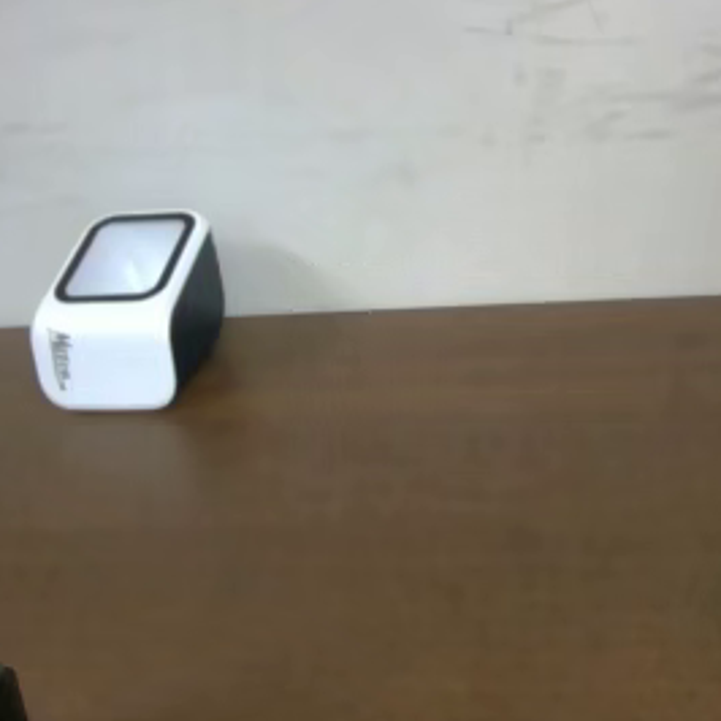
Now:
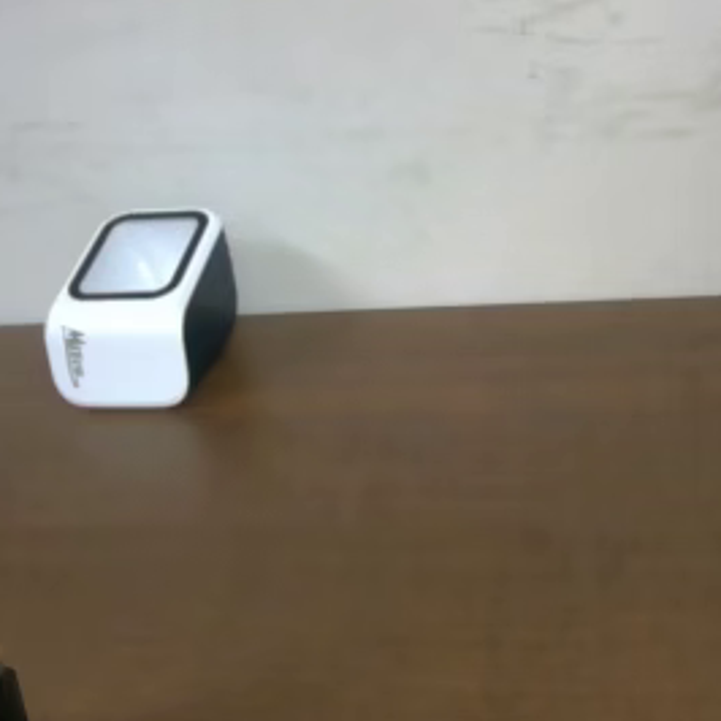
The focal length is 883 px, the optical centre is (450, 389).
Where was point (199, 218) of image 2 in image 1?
[185, 220]
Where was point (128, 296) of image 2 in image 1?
[115, 299]
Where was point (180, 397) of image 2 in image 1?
[167, 399]
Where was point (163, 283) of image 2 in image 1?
[150, 285]
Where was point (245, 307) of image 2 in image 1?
[232, 309]
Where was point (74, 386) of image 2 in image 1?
[60, 389]
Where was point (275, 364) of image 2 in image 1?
[263, 366]
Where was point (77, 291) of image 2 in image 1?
[63, 293]
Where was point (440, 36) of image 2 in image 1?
[427, 38]
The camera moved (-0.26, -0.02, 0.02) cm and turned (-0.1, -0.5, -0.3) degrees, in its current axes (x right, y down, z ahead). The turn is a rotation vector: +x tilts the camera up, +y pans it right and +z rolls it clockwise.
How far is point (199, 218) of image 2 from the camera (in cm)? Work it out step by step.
Match in image 1: (185, 220)
Lens distortion: small
Without the rotation = (185, 220) rotated by (0.1, 0.5, 0.3) degrees = (194, 217)
Shift in x = 194 − 199 = -5 px, too small to triangulate
Depth by eye ≈ 57.5 cm
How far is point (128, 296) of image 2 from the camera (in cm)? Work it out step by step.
Match in image 1: (115, 299)
Lens distortion: small
Without the rotation = (115, 299) rotated by (0.1, 0.5, 0.3) degrees = (124, 296)
Shift in x = 124 − 128 = -4 px, too small to triangulate
Depth by eye ≈ 52.5 cm
